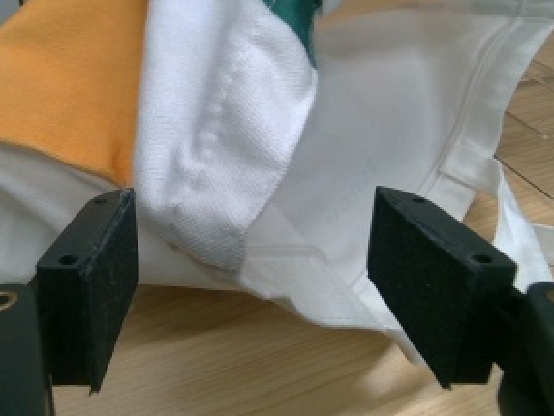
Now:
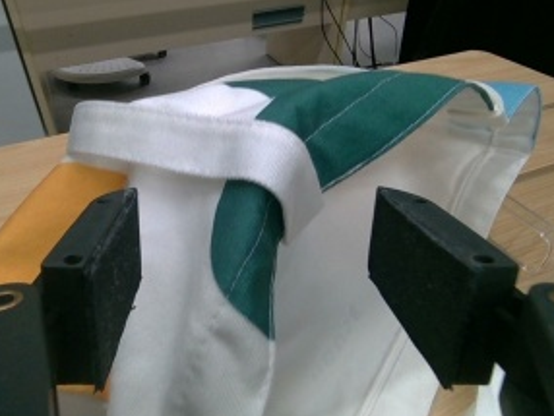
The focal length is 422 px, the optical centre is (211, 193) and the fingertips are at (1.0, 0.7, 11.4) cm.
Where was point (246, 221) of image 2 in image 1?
out of view
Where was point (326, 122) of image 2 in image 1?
out of view
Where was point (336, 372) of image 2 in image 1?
[351, 224]
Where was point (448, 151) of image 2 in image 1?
[471, 26]
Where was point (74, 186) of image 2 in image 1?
out of view
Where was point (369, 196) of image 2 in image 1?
[387, 72]
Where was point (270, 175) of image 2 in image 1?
out of view
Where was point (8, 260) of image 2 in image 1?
[22, 40]
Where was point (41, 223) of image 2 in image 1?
[57, 9]
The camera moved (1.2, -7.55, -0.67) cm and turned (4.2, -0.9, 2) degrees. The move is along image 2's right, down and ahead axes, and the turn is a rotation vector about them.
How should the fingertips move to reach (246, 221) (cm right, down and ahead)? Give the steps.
Same point in image 1: out of view, so can't triangulate
Depth ≈ 13.8 cm
Right of the camera = (x - centre x) × depth / focal length = (246 - 211) × 13.8 / 422 = 1.1 cm
Down from the camera = (y - centre y) × depth / focal length = (221 - 193) × 13.8 / 422 = 0.9 cm
Offset = (right, down, depth) - fingertips = (1.1, 0.9, 13.8) - (1.0, 0.7, 11.4) = (0.1, 0.2, 2.4) cm
If I closed now, would that point be between the fingertips? no
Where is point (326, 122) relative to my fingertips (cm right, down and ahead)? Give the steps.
Same point in image 1: out of view, so can't triangulate
Depth ≈ 16.7 cm
Right of the camera = (x - centre x) × depth / focal length = (326 - 211) × 16.7 / 422 = 4.6 cm
Down from the camera = (y - centre y) × depth / focal length = (122 - 193) × 16.7 / 422 = -2.8 cm
Offset = (right, down, depth) - fingertips = (4.6, -2.8, 16.7) - (1.0, 0.7, 11.4) = (3.6, -3.5, 5.3) cm
If I closed now, would that point be between the fingertips? no
